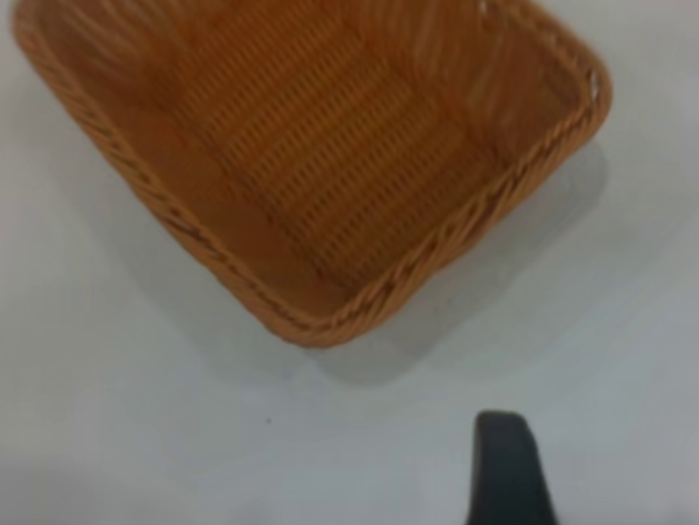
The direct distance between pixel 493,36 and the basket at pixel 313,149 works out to 13 centimetres.
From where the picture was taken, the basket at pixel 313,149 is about 48 centimetres away.
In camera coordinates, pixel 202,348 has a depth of 46 centimetres.
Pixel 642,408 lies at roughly 40 centimetres from the camera.
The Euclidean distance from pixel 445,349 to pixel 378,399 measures 5 centimetres.
